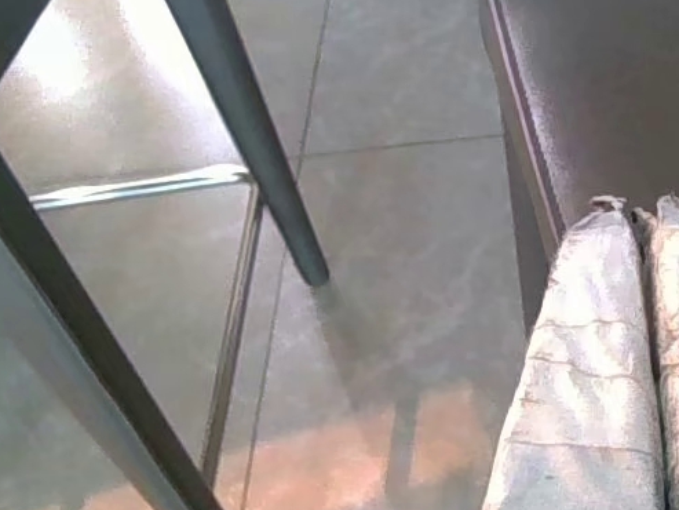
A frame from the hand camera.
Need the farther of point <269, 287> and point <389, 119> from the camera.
Point <389, 119>

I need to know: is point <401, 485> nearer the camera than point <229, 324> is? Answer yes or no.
Yes

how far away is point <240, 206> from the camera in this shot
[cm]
Approx. 125.3 centimeters

